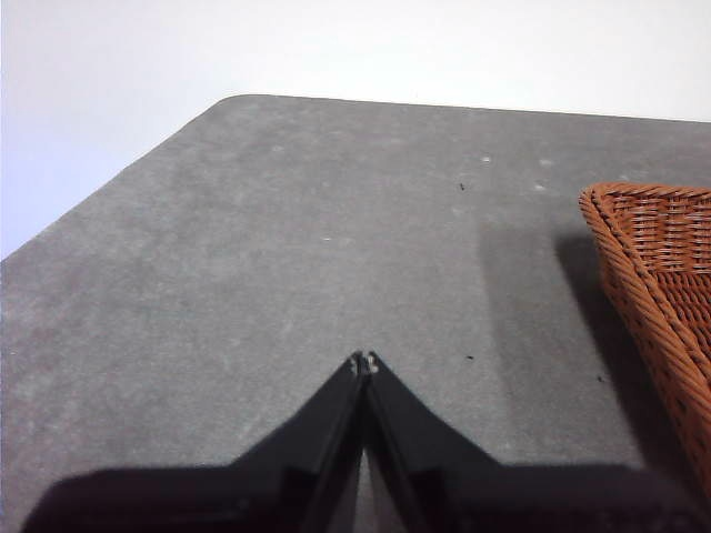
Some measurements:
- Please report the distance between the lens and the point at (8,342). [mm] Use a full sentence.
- Relative to the camera, the point at (8,342) sits at a depth of 305 millimeters.
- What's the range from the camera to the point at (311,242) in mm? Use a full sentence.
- In this image, the depth of the point at (311,242) is roughly 412 millimeters.
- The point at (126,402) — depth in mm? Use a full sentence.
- The distance between the camera and the point at (126,402) comes out to 269 millimeters.
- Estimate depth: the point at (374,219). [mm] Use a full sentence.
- The distance from the camera to the point at (374,219) is 448 millimeters.
